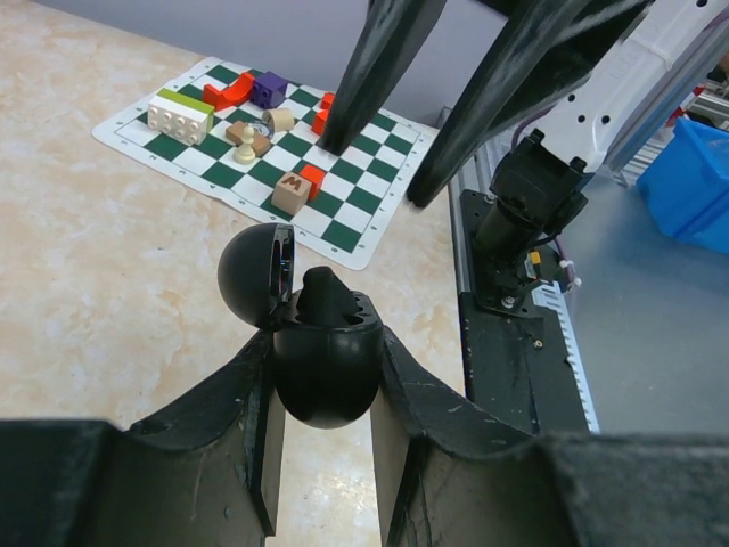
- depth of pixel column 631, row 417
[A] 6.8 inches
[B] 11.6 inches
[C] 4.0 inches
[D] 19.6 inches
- D
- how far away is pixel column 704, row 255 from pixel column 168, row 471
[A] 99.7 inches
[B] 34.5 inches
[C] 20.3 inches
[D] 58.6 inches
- B
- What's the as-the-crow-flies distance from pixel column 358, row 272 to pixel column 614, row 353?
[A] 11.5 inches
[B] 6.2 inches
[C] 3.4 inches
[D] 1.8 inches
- A
